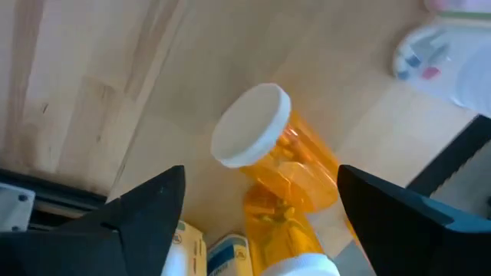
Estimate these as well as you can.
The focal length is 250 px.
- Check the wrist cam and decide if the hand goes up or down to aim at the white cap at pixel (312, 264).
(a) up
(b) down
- (b)
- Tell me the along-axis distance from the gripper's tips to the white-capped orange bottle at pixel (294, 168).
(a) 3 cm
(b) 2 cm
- (a)
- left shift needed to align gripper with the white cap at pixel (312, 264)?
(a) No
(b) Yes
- (a)
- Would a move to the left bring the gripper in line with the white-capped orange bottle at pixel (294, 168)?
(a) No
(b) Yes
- (a)
